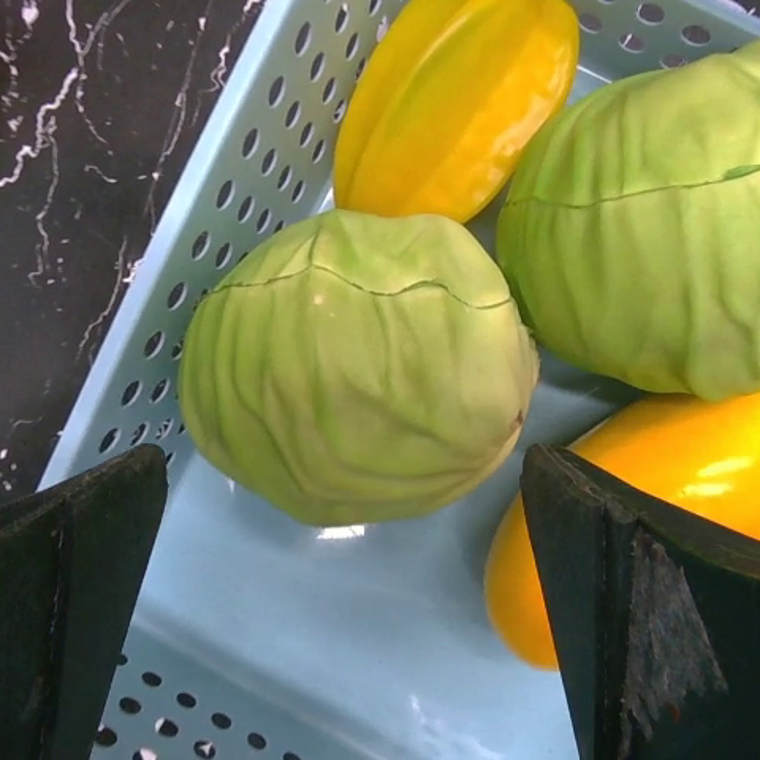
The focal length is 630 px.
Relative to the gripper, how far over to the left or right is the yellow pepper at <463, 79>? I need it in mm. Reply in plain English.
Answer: The lateral shift required before the jaws line up with the yellow pepper at <463, 79> is 34 millimetres right.
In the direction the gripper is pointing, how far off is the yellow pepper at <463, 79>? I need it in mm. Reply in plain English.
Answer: The remaining forward travel before the fingers are even with the yellow pepper at <463, 79> is 99 millimetres.
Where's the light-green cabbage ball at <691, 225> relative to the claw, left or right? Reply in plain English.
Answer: From the hand's current position, the light-green cabbage ball at <691, 225> is to the right.
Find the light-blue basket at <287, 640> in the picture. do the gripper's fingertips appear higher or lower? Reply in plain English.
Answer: In the picture, the gripper's fingertips appear higher than the light-blue basket at <287, 640>.
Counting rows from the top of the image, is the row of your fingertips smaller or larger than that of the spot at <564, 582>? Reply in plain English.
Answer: The row number is smaller for the fingertips.
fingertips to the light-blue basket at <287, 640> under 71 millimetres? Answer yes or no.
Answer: no
